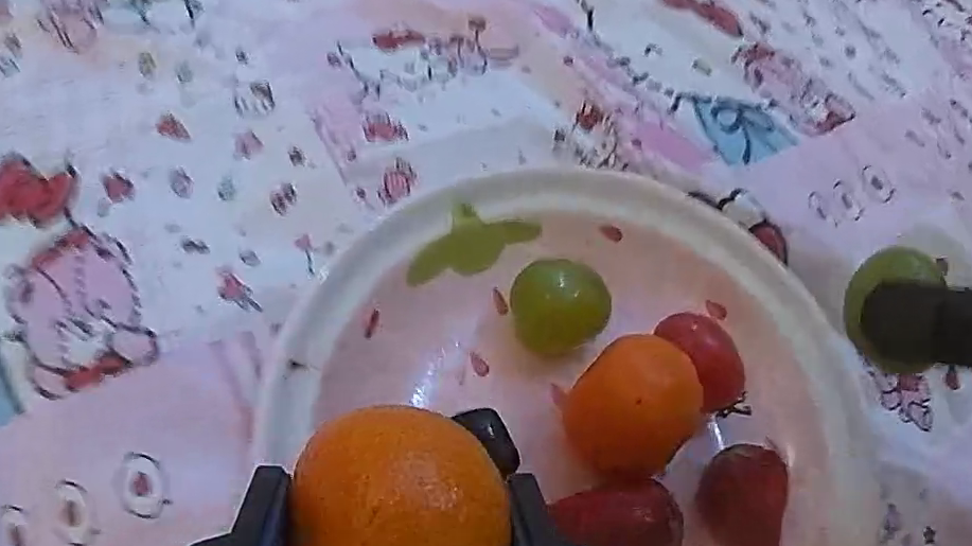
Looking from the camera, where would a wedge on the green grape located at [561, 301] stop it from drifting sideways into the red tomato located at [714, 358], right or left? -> right
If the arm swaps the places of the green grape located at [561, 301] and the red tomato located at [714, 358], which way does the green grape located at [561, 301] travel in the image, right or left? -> right
